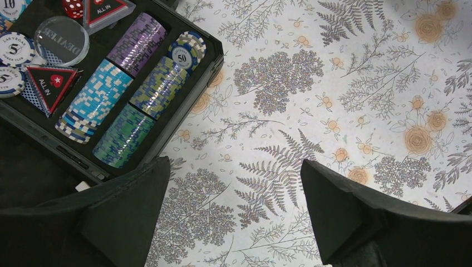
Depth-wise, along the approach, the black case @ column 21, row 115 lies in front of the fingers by 0.111 m.
